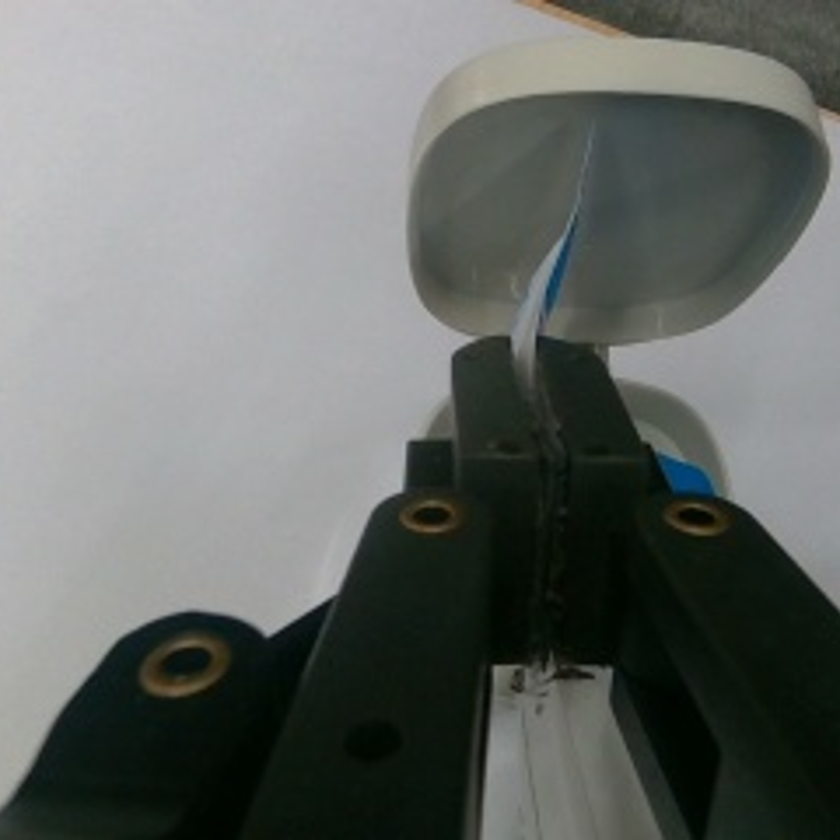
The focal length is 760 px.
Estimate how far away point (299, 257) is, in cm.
30.7
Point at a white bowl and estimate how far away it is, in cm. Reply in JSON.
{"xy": [621, 78], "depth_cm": 11.2}
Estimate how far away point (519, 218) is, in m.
0.15
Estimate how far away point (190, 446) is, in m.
0.28
